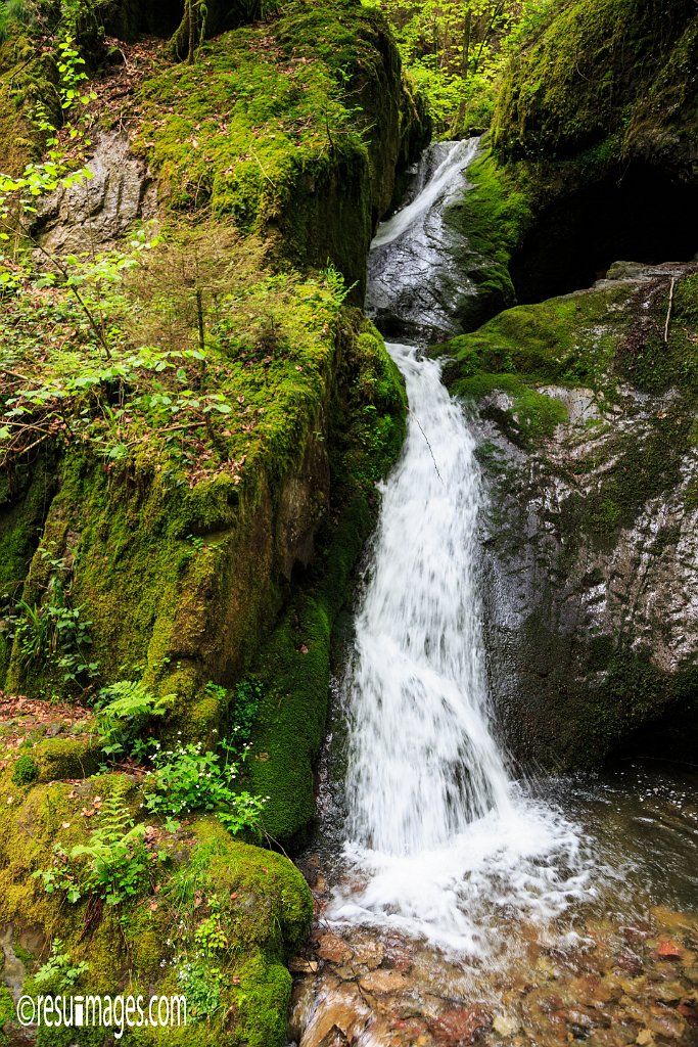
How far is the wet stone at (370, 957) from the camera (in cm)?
330.7
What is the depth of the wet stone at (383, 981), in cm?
314.5
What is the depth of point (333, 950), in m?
3.30
